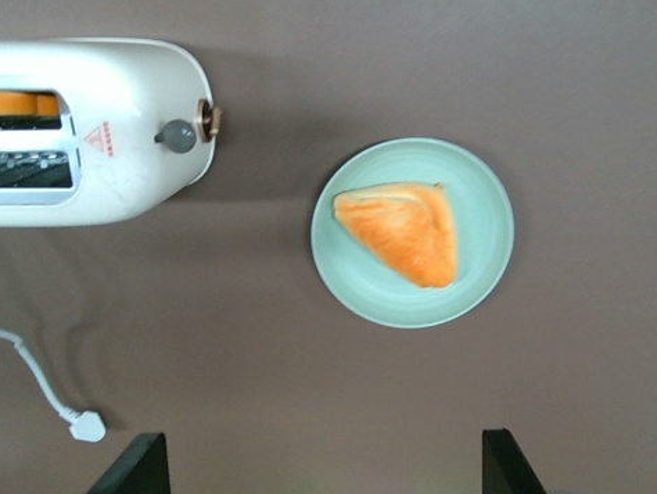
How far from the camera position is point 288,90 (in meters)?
0.511

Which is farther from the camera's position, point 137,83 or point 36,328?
point 36,328

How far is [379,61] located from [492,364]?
1.149 feet

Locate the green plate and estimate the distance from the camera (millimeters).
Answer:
[481,189], 518 millimeters

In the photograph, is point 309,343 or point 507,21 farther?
point 309,343

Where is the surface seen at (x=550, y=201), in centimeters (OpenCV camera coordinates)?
(22.5, -4.6, 52.6)

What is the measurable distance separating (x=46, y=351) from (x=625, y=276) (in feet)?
2.139

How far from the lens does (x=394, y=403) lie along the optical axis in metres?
0.622

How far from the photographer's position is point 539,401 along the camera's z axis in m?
0.606

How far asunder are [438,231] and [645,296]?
247mm

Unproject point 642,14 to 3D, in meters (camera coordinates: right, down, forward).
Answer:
(0.285, -0.211, 0.461)

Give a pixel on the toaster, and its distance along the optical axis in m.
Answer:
(122, 174), 0.382 m

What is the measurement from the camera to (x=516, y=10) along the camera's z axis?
470 mm

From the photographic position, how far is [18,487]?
27.88 inches

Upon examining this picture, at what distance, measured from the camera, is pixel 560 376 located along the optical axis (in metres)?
0.593

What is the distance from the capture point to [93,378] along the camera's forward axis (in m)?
0.641

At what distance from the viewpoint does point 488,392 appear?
60.7 centimetres

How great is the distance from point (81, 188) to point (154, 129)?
0.067 m

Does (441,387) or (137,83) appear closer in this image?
(137,83)
